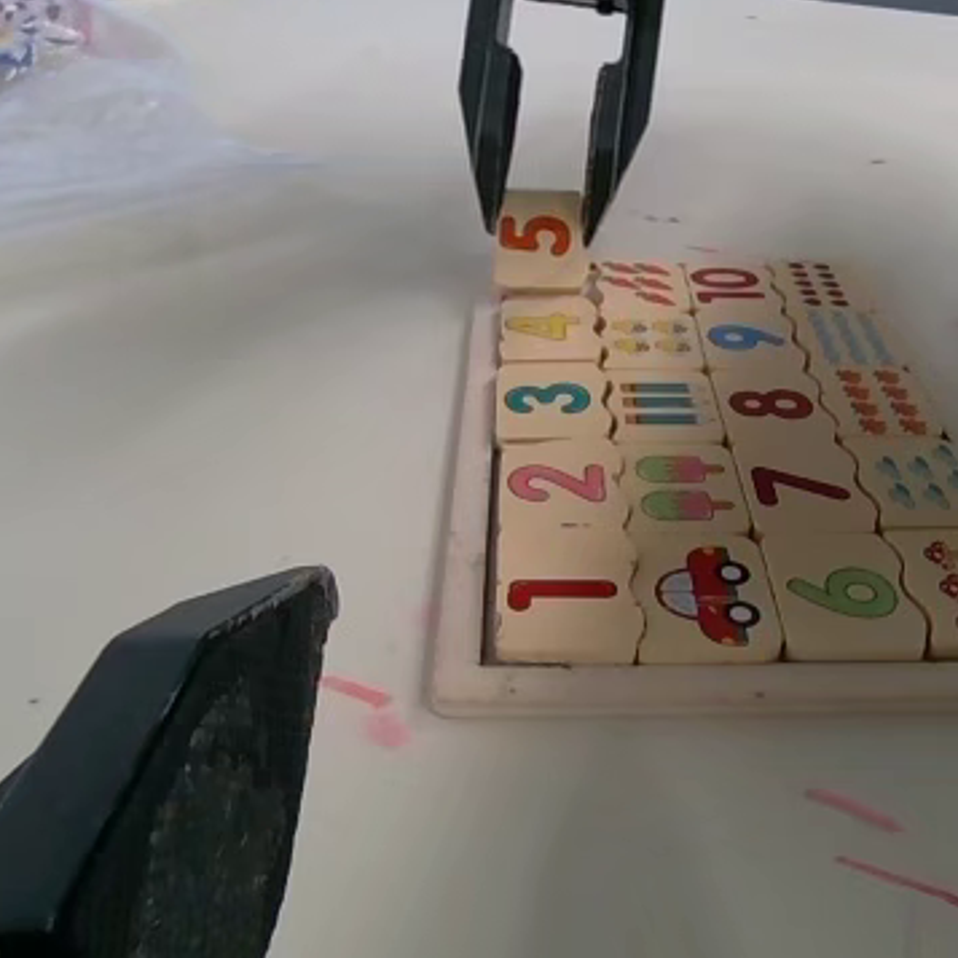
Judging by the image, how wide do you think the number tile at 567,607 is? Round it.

3 cm

